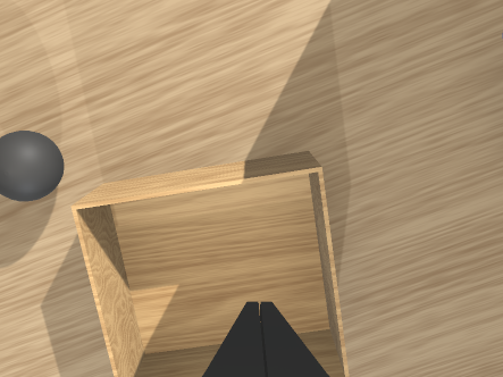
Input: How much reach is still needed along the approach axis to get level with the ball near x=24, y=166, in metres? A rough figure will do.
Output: 0.07 metres
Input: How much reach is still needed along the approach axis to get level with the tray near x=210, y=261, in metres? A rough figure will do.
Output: 0.10 metres
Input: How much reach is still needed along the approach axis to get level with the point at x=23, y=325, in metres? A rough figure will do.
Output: 0.10 metres
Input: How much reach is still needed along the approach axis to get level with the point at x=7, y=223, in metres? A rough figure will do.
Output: 0.10 metres
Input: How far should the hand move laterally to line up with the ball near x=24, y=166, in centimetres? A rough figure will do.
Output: 12 centimetres to the left
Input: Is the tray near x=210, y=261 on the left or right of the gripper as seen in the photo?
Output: left
